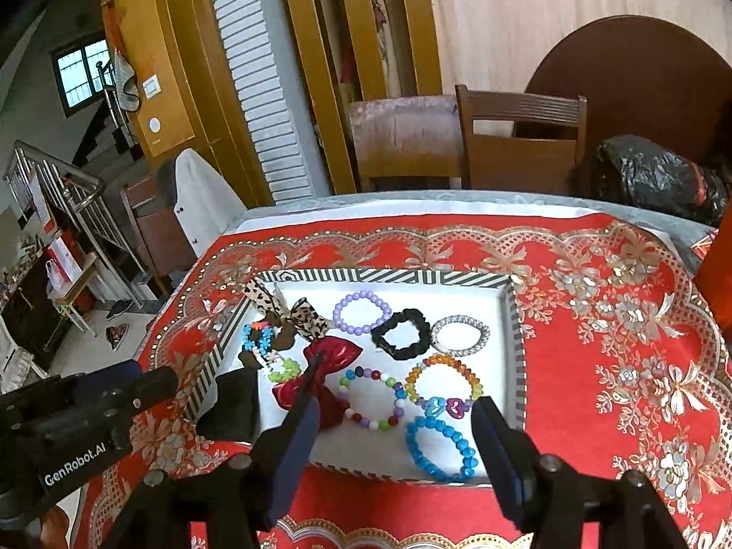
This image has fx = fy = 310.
**Does the black scrunchie span less than 0.097 m in width?**
yes

**Imagine sliding the red satin bow at (342, 352) to where the black scrunchie at (412, 315) is: how far left/right, up/down and forward/back does it go, by the camera's axes? Measure in m. Count right and down and forward as positive.**
+0.075, -0.039, +0.024

